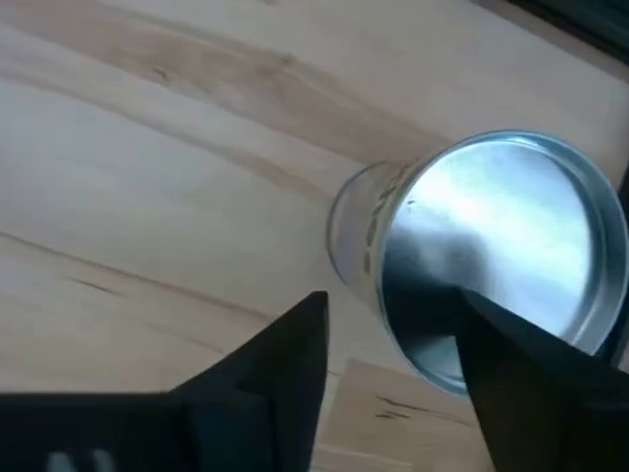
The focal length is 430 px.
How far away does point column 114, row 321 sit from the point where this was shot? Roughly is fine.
About 19 cm.
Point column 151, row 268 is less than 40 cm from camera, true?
Yep.
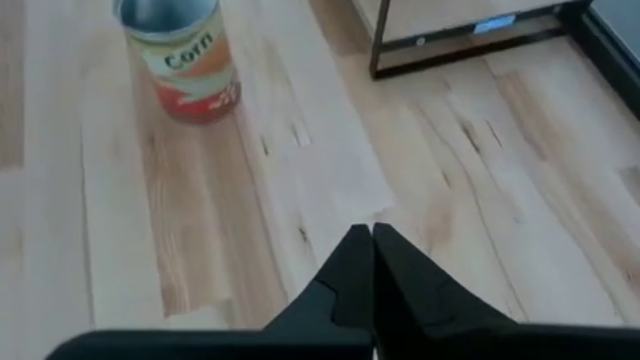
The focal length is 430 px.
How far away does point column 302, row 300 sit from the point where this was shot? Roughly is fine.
About 7 cm.
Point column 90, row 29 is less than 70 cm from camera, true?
Yep.
